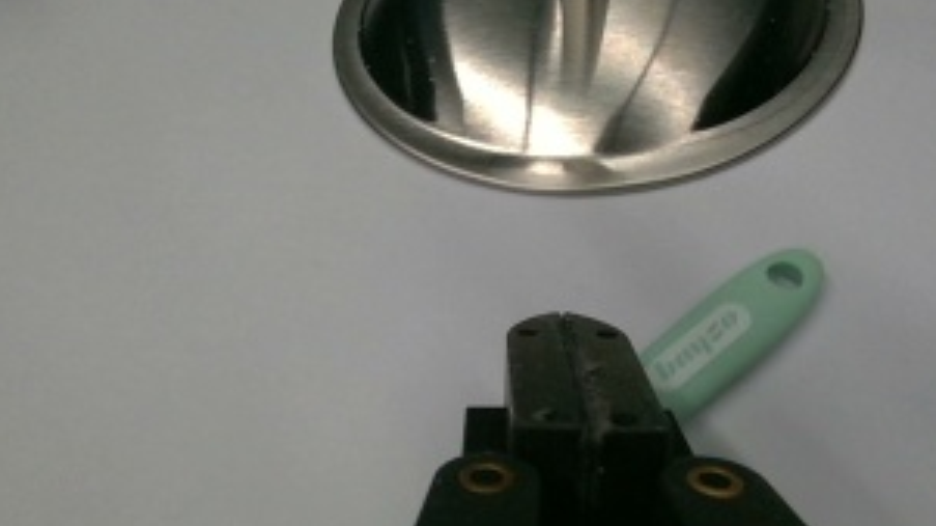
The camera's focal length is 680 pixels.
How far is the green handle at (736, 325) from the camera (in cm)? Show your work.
Physical size ≈ 1.6 cm
Edge pixels: (710, 293), (761, 356)
Apparent size = √((761 - 710)² + (356 - 293)²) = 81 px
Depth = focal length · physical size / apparent size = 680 · 1.6 / 81 = 13.4 cm
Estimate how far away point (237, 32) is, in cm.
21.0
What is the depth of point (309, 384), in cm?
14.0
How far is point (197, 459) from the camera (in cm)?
13.5
